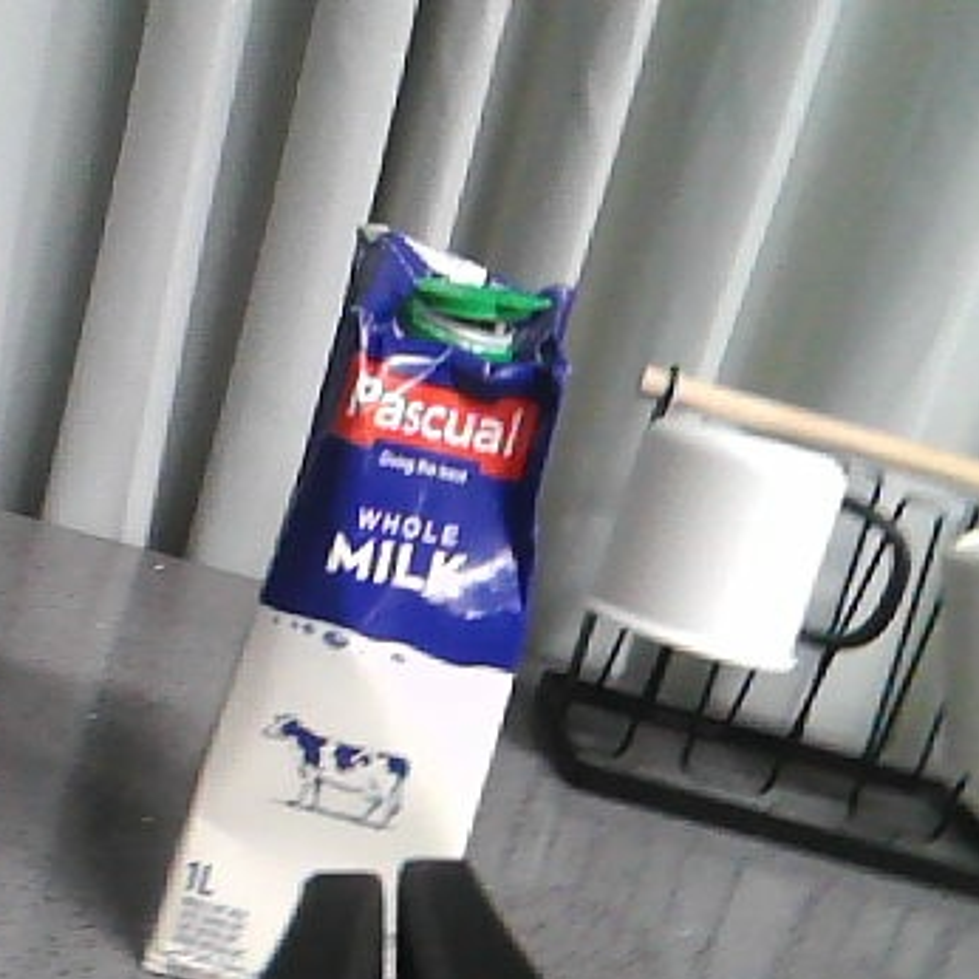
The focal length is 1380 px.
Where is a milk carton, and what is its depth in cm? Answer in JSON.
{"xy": [352, 742], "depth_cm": 34.5}
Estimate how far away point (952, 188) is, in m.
0.721
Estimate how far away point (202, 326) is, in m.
0.750
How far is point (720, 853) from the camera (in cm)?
57.3
